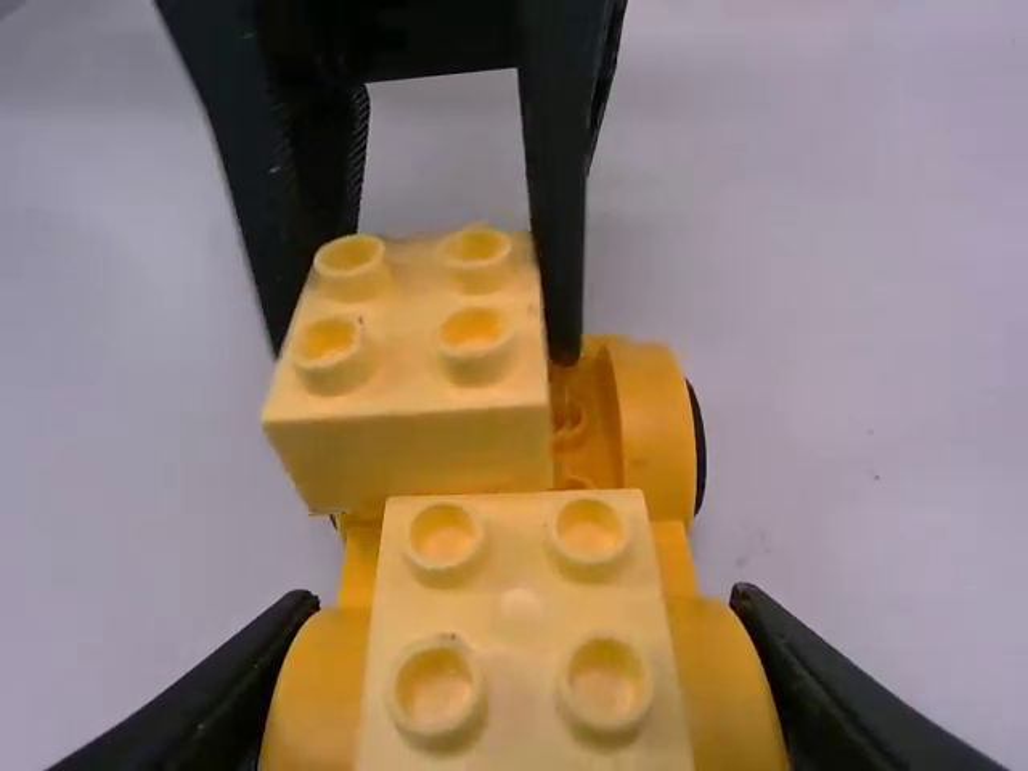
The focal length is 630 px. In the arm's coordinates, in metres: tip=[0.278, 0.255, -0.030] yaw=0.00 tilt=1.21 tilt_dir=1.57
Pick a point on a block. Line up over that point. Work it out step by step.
Block: at (519, 638)
Where the gripper would land: (520, 623)
Error right in the image: about 0.000 m
Error up in the image: about -0.015 m
Image right, in the arm's axes = (cos(yaw), sin(yaw)) = (cos(0.00), sin(0.00)) = (1.000, 0.000)
Image up, in the arm's axes = (-sin(yaw), cos(yaw)) = (0.000, 1.000)
Move = error right * image right + error up * image up = 0.000 * (1.000, 0.000) + (-0.015) * (0.000, 1.000) = (0.000, -0.015) m
Goal = tip + move = (0.278, 0.255) + (0.000, -0.015) = (0.278, 0.240) m
Length of the move = sqrt(0.000^2 + (-0.015)^2) = 0.015 m
Lined up already (within 0.02 m)? 0.015 < 0.02, so yes
